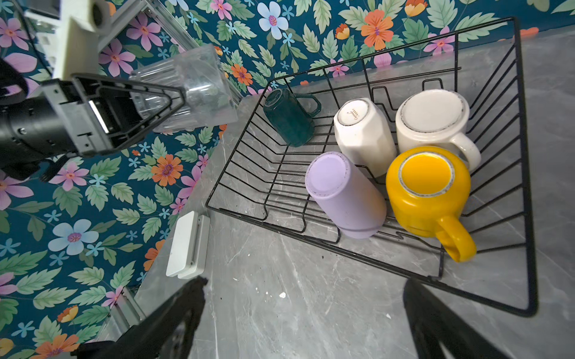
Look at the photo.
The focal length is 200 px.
Q1. If the photo were a map with north at the top, would the lilac tumbler be south of the dark green mug near (290, 118)?
A1. yes

Q2. Reading the picture like a line of English text, which of the plain white mug near (432, 116) or the dark green mug near (290, 118) would you reach last?
A2. the plain white mug

Q3. In 'from the camera, the yellow mug near (428, 180) is on the ___ of the dark green mug near (290, 118)', which option is correct, right or left?
A3. right

Q4. A laser rangefinder at the camera fires one pulse that strikes both the dark green mug near (290, 118) and the lilac tumbler. Does the reflection off the dark green mug near (290, 118) come back earlier?
A4. no

